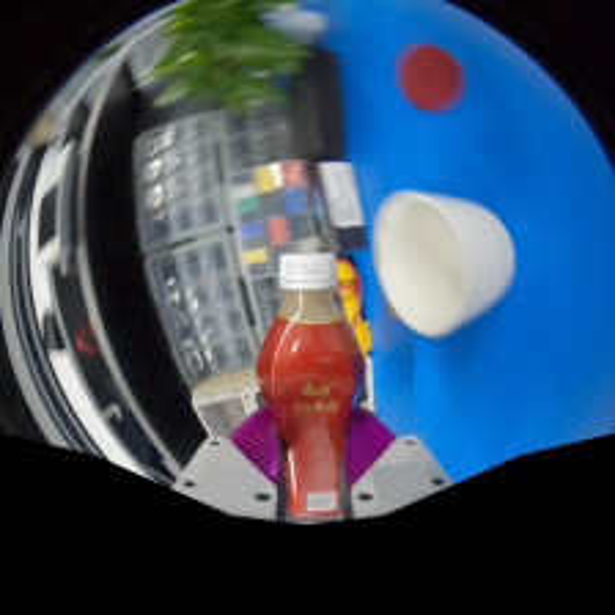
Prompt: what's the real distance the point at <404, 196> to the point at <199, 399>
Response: 430 mm

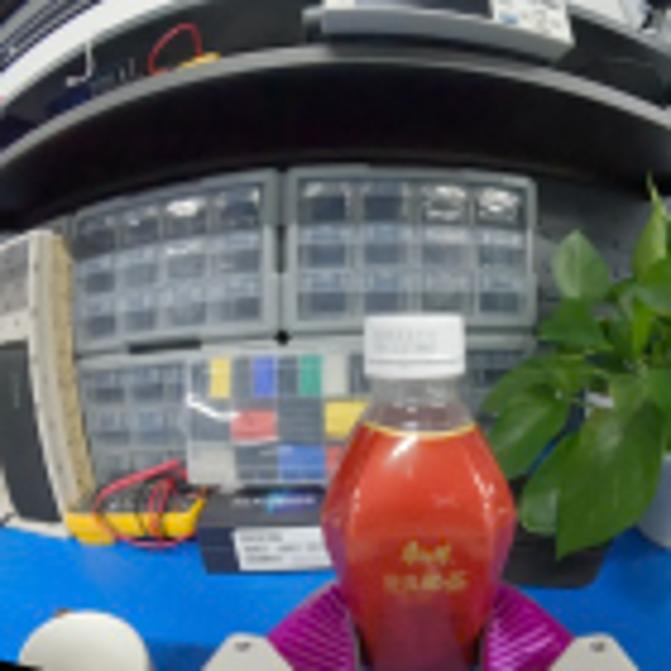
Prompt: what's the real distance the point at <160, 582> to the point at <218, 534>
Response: 83 mm

